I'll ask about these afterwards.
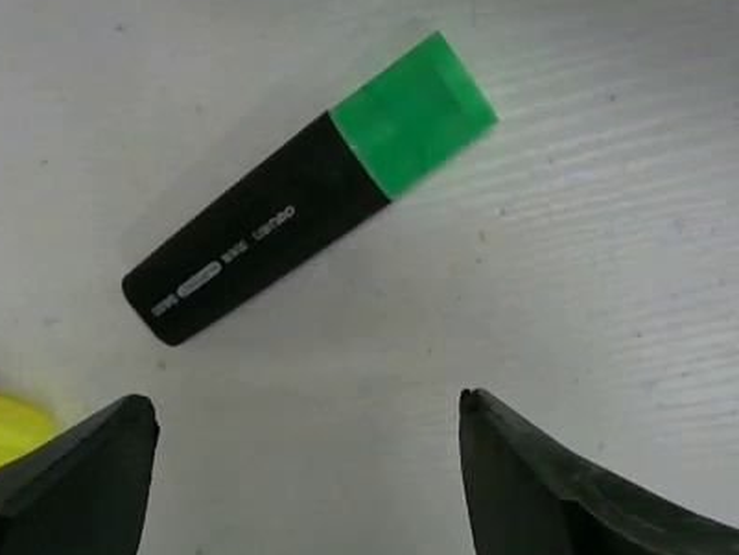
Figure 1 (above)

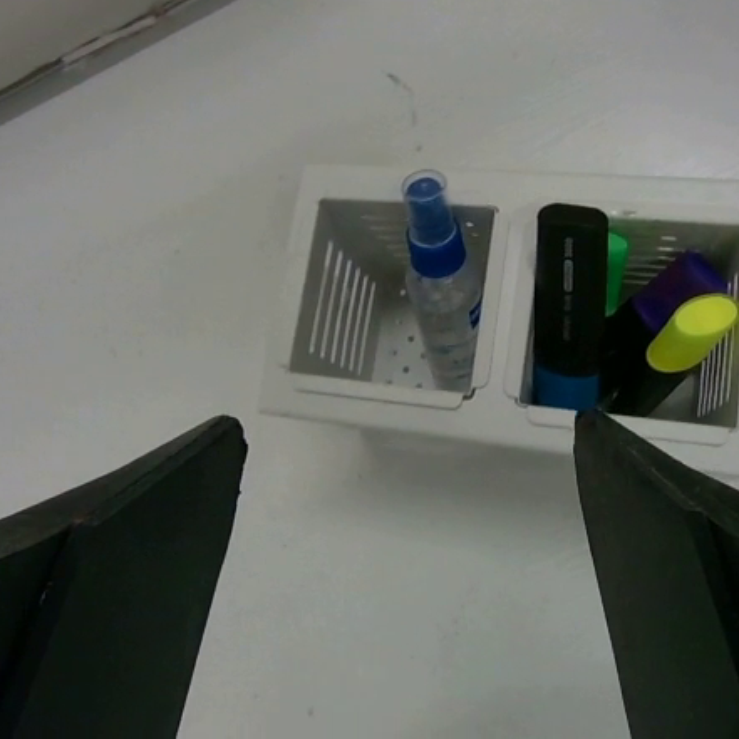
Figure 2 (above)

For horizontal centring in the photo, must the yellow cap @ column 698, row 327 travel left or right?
left
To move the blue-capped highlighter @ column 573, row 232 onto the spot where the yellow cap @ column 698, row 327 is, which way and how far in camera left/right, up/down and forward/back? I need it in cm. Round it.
5 cm right, 3 cm down, 1 cm forward
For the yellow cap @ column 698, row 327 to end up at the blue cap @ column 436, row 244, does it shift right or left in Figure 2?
left
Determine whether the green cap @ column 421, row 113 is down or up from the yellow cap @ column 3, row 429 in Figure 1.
up
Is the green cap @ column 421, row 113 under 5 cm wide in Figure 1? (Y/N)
Y
